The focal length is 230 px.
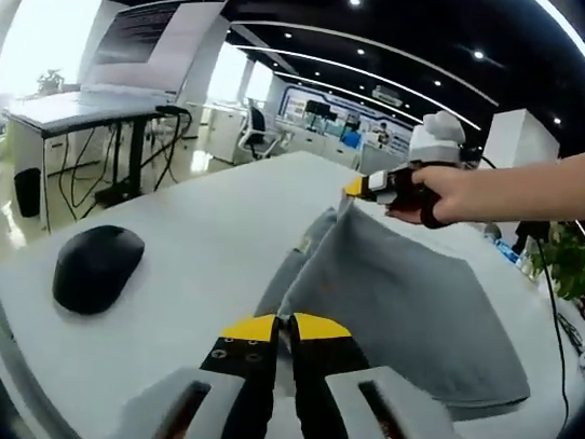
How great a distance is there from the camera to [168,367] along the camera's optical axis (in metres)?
0.11

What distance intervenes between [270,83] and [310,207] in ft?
19.72

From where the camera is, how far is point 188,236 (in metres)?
0.23

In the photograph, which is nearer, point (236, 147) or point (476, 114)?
point (236, 147)

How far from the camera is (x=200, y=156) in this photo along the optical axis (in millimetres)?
3131

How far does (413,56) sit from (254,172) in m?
4.01

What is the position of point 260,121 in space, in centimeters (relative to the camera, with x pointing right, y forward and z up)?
(-35.9, 237.5, 109.1)

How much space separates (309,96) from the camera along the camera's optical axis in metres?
5.50

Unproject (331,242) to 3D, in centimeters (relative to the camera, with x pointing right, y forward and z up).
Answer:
(4.8, 27.9, -2.8)

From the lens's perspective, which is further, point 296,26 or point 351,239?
point 296,26

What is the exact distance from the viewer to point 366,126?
212.13 inches

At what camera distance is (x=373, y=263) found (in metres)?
0.28

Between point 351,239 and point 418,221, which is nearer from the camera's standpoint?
point 418,221

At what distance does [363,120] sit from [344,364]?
20.332 feet

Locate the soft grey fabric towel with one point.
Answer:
(411, 305)

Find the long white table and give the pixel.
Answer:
(206, 218)

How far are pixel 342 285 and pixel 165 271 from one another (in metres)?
0.17

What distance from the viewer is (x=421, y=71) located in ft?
10.69

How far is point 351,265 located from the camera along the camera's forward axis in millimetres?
258

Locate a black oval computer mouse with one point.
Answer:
(97,265)
